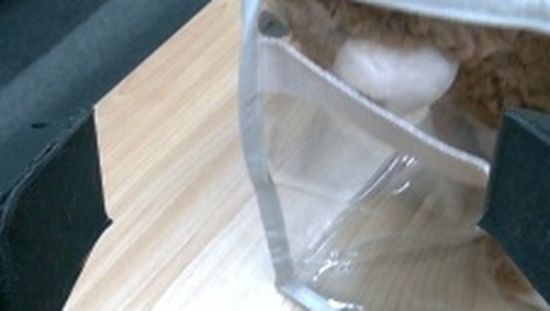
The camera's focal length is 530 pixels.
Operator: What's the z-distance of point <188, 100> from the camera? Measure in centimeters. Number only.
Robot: 44.7
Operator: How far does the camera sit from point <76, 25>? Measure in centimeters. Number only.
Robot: 177.3
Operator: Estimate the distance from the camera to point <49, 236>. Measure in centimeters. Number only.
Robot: 8.2
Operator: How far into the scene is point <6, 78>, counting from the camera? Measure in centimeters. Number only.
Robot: 167.3
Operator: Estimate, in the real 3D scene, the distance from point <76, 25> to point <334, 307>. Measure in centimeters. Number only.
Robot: 171.3
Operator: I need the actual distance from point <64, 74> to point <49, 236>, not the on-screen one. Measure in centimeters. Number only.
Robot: 167.4
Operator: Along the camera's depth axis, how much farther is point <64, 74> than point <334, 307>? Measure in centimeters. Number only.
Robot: 130.9
